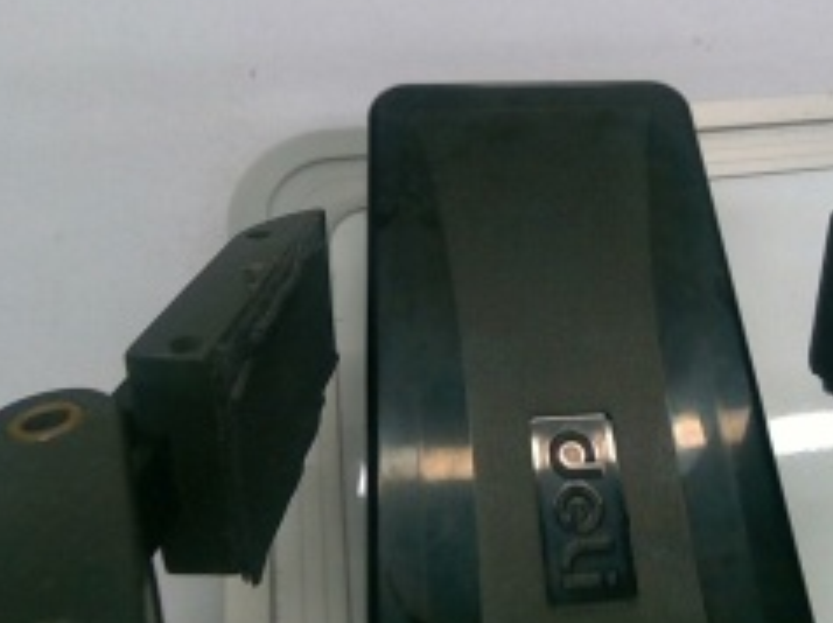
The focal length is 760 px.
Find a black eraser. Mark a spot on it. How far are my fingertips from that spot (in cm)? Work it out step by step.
Where the fingertips would meet: at (565, 265), depth ≈ 11.2 cm
Black eraser: at (551, 411), depth ≈ 9.1 cm
Ahead = object depth − fingertip depth = 9.1 − 11.2 = -2.1 cm
Right of the fingertips ≈ -0.3 cm
Down from the fingertips ≈ 1.7 cm
Straight-line distance = √(ahead² + right² + down²) = √((-2.1)² + (-0.3)² + 1.7²) = 2.7 cm
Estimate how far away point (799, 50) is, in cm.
17.6
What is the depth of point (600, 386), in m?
0.093
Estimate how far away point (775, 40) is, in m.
0.177
